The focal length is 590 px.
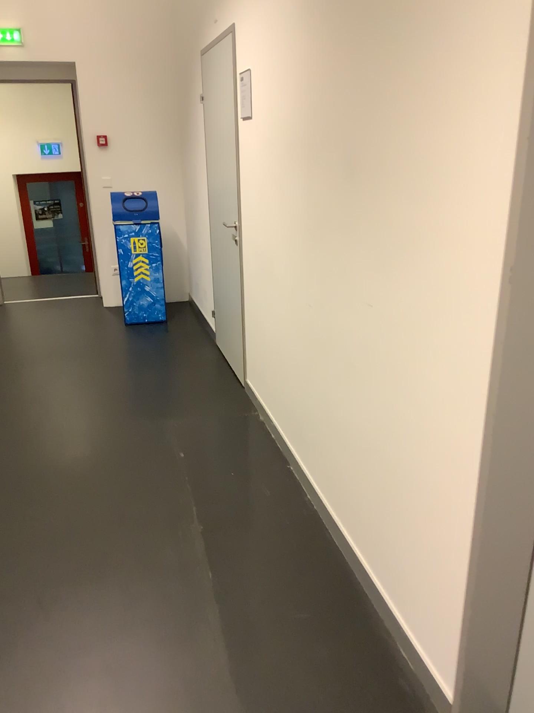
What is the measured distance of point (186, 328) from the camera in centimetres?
490

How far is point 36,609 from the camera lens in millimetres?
1960

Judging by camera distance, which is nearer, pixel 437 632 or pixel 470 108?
pixel 470 108

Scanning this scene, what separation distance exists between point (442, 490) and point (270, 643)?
78 centimetres

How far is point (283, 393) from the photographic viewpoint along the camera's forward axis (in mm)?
2834

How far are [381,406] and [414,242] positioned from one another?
53 cm

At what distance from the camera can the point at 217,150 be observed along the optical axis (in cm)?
374

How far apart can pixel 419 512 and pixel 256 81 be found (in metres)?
2.09

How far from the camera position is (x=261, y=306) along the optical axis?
120 inches

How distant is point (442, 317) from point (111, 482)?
185cm

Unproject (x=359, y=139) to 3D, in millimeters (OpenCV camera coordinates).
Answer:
(273, -615, 1731)

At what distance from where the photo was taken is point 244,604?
1.98 metres

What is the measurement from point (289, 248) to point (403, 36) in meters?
1.17

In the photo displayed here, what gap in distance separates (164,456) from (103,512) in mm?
503

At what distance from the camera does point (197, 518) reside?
2.44m

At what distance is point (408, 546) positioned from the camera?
5.57 feet

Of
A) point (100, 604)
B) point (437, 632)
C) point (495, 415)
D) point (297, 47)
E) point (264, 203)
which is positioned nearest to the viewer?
point (495, 415)

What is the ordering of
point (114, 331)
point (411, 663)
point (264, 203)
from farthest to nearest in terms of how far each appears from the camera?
point (114, 331)
point (264, 203)
point (411, 663)

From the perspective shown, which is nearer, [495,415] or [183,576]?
[495,415]

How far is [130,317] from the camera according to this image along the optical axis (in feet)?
16.1

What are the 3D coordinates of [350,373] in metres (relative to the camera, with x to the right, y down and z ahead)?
(0.29, 0.08, 2.00)

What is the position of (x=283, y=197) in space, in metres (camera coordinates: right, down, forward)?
(0.08, -0.64, 2.51)
